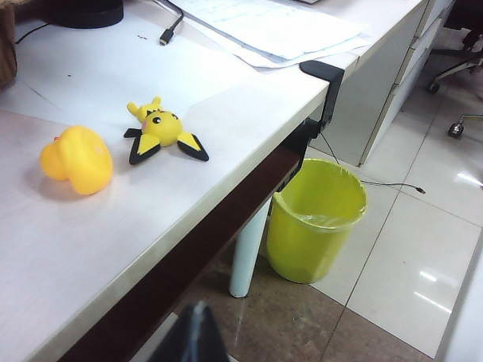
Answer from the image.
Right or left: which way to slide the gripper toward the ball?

left

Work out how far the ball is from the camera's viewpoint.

23.8 centimeters

